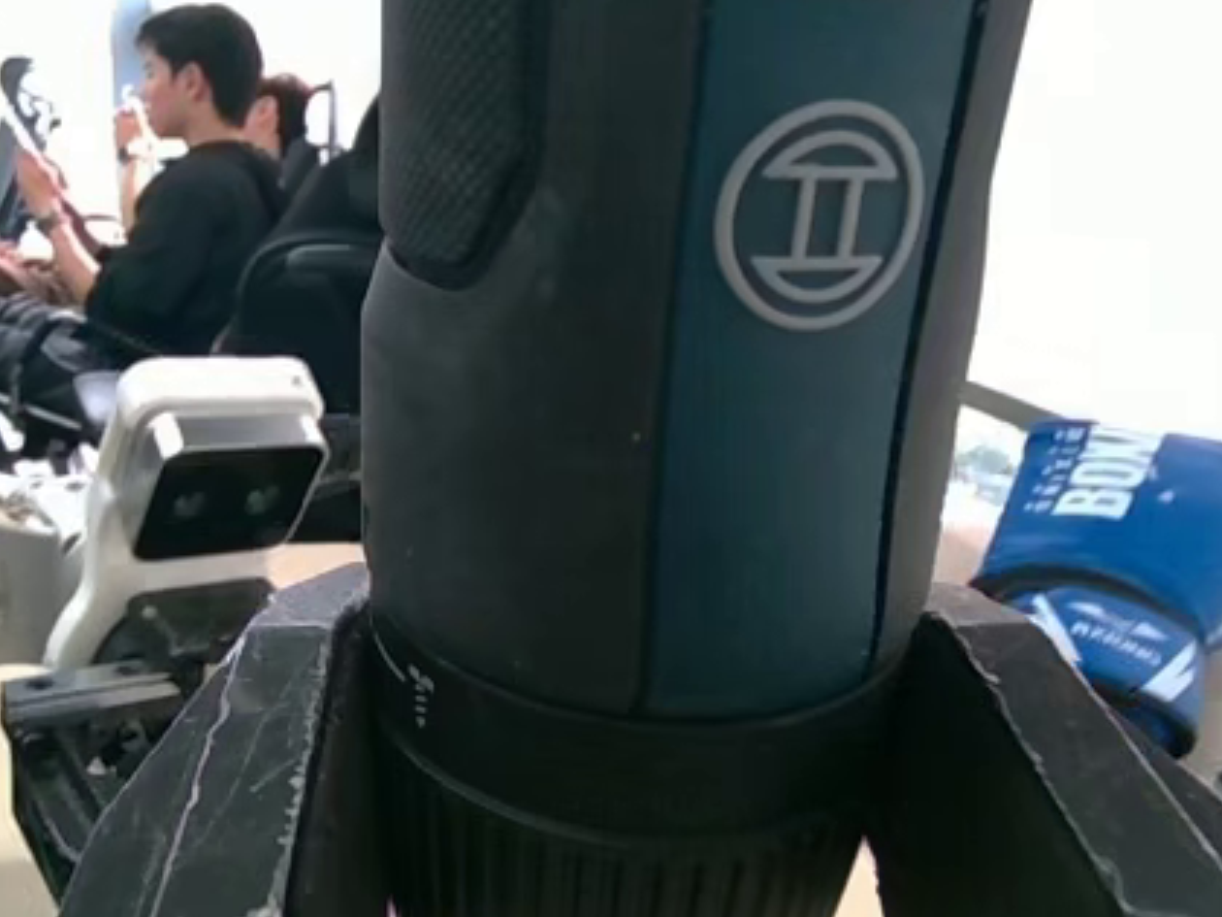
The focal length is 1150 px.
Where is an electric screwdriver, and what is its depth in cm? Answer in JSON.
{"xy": [705, 16], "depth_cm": 5.6}
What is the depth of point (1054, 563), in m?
0.62
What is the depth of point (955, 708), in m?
0.07
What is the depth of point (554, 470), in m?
0.06
